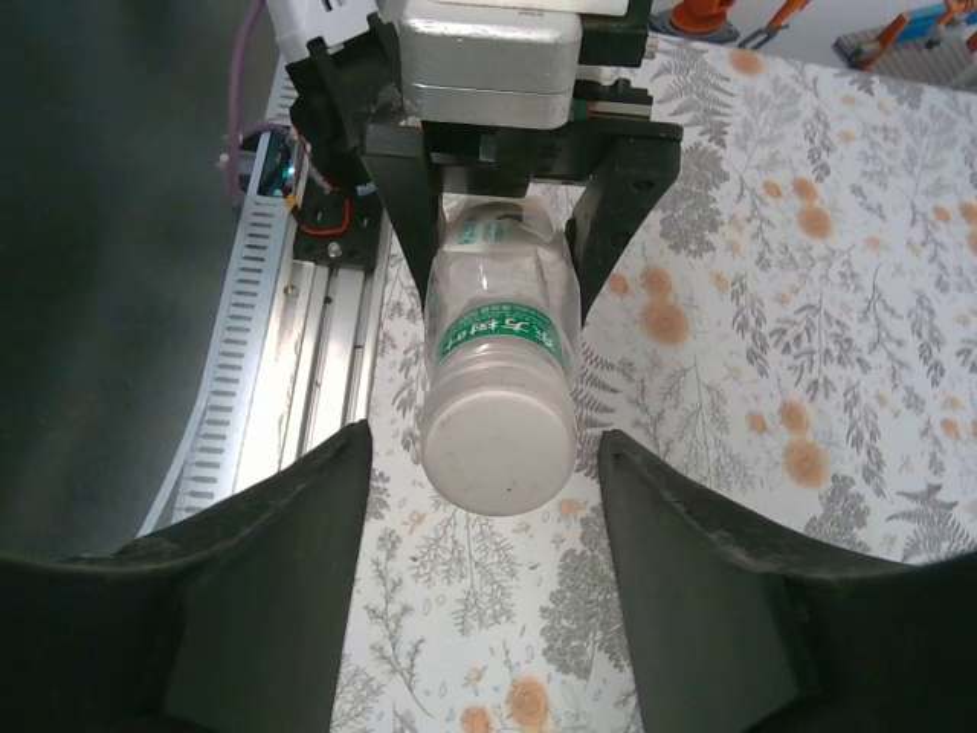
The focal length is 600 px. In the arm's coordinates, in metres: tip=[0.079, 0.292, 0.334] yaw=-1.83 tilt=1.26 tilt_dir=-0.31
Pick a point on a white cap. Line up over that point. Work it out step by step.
White cap: at (496, 420)
Going straight down, the gripper lands at: (484, 441)
Offset right in the picture ≈ 0.002 m
Offset up in the picture ≈ 0.004 m
Picture right, in the arm's axes = (cos(yaw), sin(yaw)) = (cos(-1.83), sin(-1.83)) = (-0.256, -0.967)
Picture up, in the arm's axes = (-sin(yaw), cos(yaw)) = (0.967, -0.256)
Move = offset right * picture right + offset up * picture up = 0.002 * (-0.256, -0.967) + 0.004 * (0.967, -0.256) = (0.003, -0.003) m
New position = tip + move = (0.079, 0.292) + (0.003, -0.003) = (0.082, 0.289) m
Distance to move = sqrt(0.003^2 + (-0.003)^2) = 0.004 m
Already lined up (within 0.02 m)? 0.004 < 0.02, so yes
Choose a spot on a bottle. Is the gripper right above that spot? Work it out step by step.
Bottle: at (504, 289)
Going straight down, the gripper lands at: (484, 441)
Offset right in the picture ≈ 0.010 m
Offset up in the picture ≈ 0.056 m
Picture right, in the arm's axes = (cos(yaw), sin(yaw)) = (cos(-1.83), sin(-1.83)) = (-0.256, -0.967)
Picture up, in the arm's axes = (-sin(yaw), cos(yaw)) = (0.967, -0.256)
Move = offset right * picture right + offset up * picture up = 0.010 * (-0.256, -0.967) + 0.056 * (0.967, -0.256) = (0.052, -0.024) m
New position = tip + move = (0.079, 0.292) + (0.052, -0.024) = (0.131, 0.268) m
Distance to move = sqrt(0.052^2 + (-0.024)^2) = 0.057 m
Lined up (within 0.02 m)? 0.057 >= 0.02, so no
